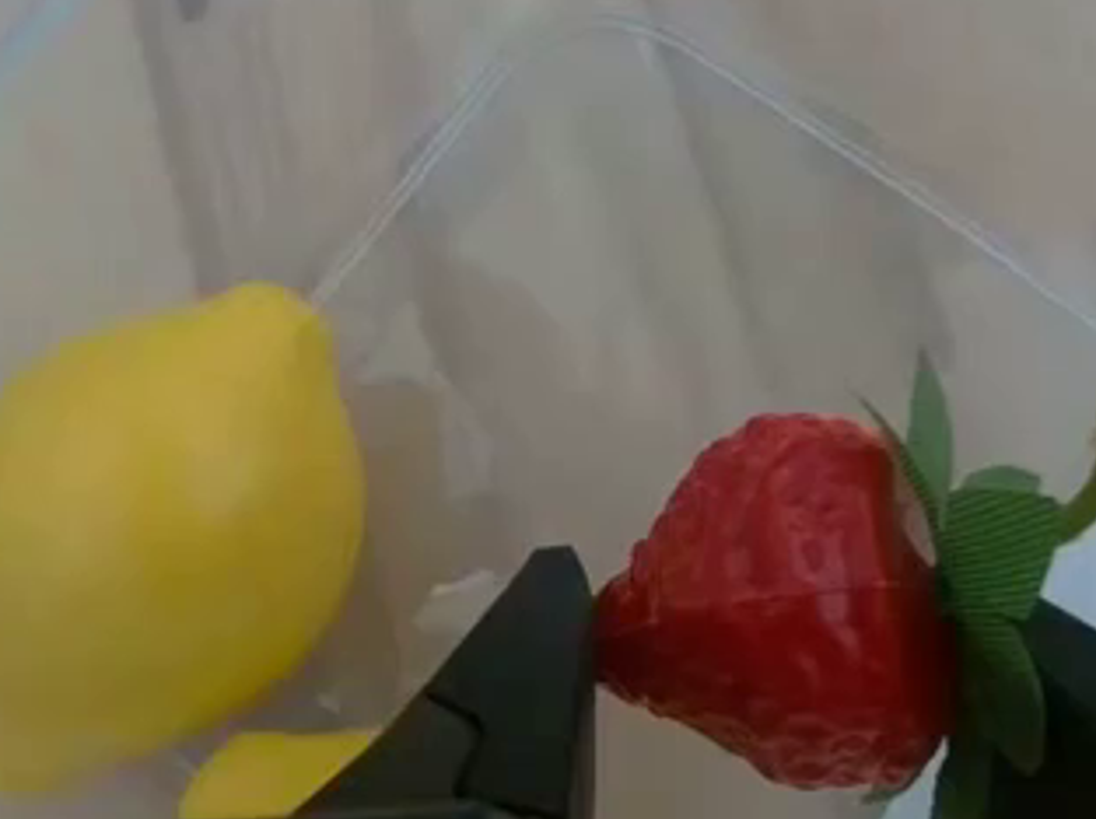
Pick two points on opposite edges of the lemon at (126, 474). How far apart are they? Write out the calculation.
Physical size: about 4.3 cm
Endpoints: (84, 337), (206, 728)
Size in pixels = sqrt((206 - 84)^2 + (728 - 337)^2) = 410 px
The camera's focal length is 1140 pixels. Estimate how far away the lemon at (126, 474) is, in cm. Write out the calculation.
Distance = focal length * physical size / size in pixels = 1140 * 4.3 / 410 = 12.0 cm
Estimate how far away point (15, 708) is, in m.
0.108
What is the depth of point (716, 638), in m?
0.091
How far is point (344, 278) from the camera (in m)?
0.154
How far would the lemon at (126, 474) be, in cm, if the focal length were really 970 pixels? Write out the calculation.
Distance = focal length * physical size / size in pixels = 970 * 4.3 / 410 = 10.2 cm
